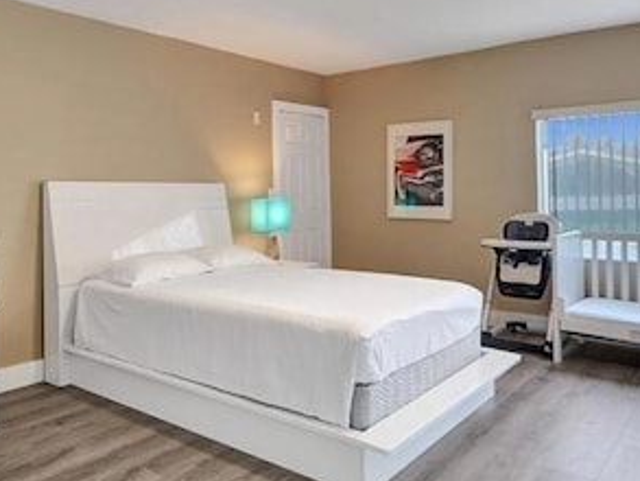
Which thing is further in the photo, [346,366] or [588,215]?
[588,215]

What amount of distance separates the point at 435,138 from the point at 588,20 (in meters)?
1.54

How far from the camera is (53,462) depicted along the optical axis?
2.62m

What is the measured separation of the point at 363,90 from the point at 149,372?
3.96m

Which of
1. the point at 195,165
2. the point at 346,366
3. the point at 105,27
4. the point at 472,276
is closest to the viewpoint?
the point at 346,366

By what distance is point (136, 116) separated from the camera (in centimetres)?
425

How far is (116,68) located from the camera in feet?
13.3

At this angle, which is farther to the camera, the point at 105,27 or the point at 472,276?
the point at 472,276

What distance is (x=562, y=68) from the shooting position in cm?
520

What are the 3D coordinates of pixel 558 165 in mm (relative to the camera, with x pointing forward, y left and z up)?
(5373, -1881, 653)

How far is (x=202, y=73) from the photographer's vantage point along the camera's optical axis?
482 centimetres

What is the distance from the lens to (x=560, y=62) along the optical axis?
5.20m

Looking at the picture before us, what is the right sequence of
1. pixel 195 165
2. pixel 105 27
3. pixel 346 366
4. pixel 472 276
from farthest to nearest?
pixel 472 276, pixel 195 165, pixel 105 27, pixel 346 366

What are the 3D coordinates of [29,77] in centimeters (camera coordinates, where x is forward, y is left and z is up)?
(347, 188, 105)

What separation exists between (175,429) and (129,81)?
2.51 m

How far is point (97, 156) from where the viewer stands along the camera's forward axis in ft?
13.0

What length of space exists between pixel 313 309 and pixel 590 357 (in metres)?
2.78

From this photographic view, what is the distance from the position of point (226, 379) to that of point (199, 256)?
1.41 m

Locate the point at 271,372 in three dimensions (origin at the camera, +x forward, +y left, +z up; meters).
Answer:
(2.78, 0.25, -0.59)

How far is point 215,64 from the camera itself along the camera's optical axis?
4954mm

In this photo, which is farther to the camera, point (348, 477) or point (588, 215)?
point (588, 215)

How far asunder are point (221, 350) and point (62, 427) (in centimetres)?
97

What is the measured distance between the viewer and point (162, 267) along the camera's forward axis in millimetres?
3671
